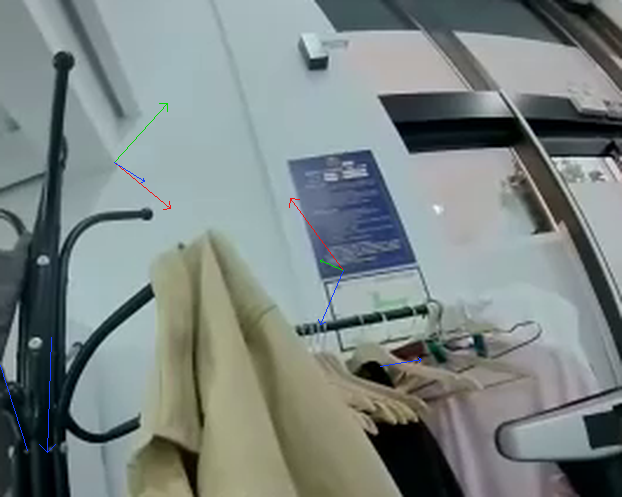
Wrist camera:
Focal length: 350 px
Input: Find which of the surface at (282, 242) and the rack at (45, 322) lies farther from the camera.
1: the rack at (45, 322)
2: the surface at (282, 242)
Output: 2
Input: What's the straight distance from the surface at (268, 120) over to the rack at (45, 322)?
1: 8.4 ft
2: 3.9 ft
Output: 2
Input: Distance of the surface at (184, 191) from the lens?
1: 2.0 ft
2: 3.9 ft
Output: 2
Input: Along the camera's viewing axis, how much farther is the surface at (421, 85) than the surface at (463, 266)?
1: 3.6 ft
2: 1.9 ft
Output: 2
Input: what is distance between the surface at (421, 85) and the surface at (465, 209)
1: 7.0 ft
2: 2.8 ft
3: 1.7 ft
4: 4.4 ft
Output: 2
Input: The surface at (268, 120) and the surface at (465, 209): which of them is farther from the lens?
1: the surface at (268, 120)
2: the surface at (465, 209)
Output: 2
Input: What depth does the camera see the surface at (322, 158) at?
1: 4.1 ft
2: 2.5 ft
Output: 1
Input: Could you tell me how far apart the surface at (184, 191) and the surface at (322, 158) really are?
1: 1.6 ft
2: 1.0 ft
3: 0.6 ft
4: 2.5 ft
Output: 1
